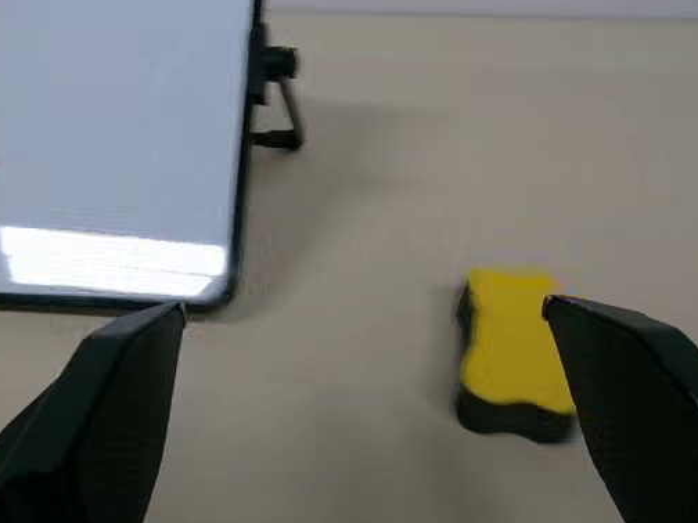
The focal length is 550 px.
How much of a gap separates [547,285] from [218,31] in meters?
0.171

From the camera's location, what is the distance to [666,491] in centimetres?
7.2

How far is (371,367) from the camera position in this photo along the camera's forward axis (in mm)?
214

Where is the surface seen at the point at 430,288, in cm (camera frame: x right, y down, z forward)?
(3.5, 1.2, 24.5)

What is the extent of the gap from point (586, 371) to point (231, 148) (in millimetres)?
169

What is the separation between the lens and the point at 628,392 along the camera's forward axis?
80mm

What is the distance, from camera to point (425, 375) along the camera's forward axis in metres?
0.213

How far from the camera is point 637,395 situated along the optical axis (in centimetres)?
7.7

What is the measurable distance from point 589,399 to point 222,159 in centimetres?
17.1

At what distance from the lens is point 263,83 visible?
8.95 inches

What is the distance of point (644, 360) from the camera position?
7.5cm

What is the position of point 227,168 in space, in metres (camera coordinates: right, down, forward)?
(-0.049, -0.038, 0.220)

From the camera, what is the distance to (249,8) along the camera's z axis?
0.232 meters

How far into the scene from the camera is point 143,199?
21.7 cm

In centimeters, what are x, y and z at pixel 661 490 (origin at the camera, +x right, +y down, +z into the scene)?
(4.1, 3.0, 7.3)

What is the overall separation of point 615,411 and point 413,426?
0.393 feet

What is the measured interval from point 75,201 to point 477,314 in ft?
0.544

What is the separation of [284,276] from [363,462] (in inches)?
3.73

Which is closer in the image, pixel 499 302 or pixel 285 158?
pixel 499 302

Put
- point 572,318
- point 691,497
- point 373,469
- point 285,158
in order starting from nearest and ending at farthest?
point 691,497
point 572,318
point 373,469
point 285,158

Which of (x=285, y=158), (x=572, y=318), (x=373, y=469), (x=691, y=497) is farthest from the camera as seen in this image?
(x=285, y=158)

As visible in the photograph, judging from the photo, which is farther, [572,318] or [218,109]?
[218,109]

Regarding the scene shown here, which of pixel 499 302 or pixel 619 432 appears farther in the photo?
pixel 499 302
